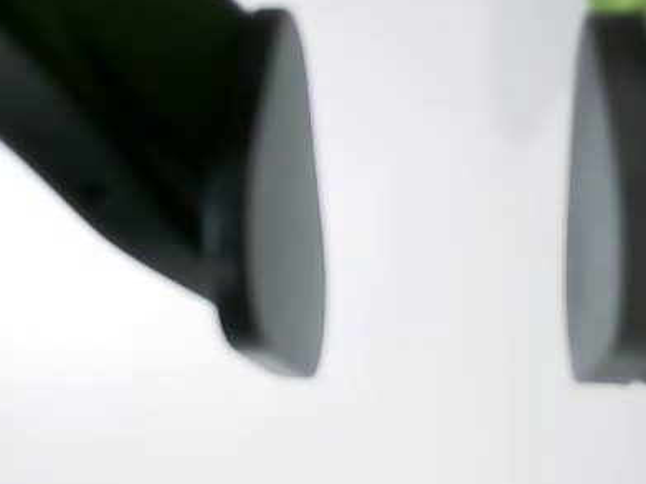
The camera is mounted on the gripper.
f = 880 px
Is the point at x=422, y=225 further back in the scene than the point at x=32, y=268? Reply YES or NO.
NO
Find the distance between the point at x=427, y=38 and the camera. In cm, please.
That's 17.3 cm.
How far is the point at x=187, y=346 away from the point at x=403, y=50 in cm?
They're about 7.6 cm apart.
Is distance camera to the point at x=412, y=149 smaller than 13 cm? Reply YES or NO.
NO
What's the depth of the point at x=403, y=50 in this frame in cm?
It's about 17.4 cm away.
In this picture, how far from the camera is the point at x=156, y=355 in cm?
Approximately 19.4 cm.
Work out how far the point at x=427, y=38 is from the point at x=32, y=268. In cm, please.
The distance is about 9.9 cm.
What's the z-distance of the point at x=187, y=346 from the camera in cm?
It's about 19.1 cm away.
